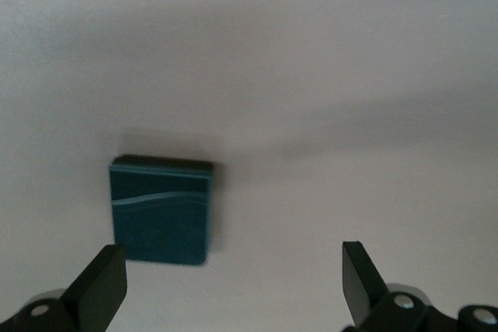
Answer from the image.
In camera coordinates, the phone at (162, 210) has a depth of 0.260 meters.
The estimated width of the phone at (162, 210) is 0.070 meters.
